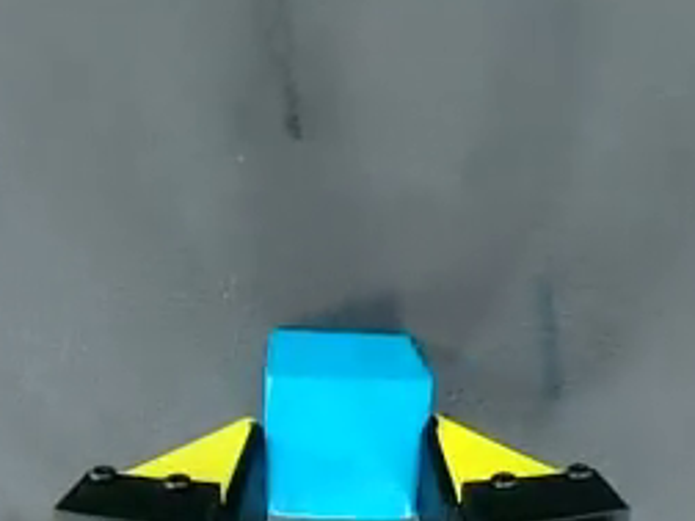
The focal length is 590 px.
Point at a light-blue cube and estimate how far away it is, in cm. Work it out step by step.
Position in the image: (348, 398)
Opposite edges: (266, 424), (426, 424)
Apparent size = 426 - 266 = 160 px
Actual size: about 2.8 cm
Depth = focal length * actual size / apparent size = 590 * 2.8 / 160 = 10.3 cm
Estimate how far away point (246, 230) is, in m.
0.121
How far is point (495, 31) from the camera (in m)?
0.120
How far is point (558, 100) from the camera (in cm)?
12.1
